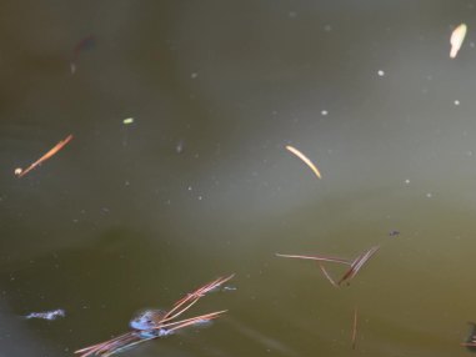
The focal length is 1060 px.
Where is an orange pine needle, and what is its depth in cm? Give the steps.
Position in the image: (44, 157)
Edges: (16, 175), (71, 137)
Apparent span = √((71 − 16)² + (175 − 137)²) = 67 px
Physical span ≈ 4.3 cm
Depth = focal length × physical span ÷ apparent span = 1060 × 4.3 ÷ 67 = 68.0 cm
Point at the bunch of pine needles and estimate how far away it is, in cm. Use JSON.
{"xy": [155, 325], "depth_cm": 66.7}
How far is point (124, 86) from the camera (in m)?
0.682
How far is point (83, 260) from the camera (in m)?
0.680
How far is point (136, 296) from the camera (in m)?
0.673
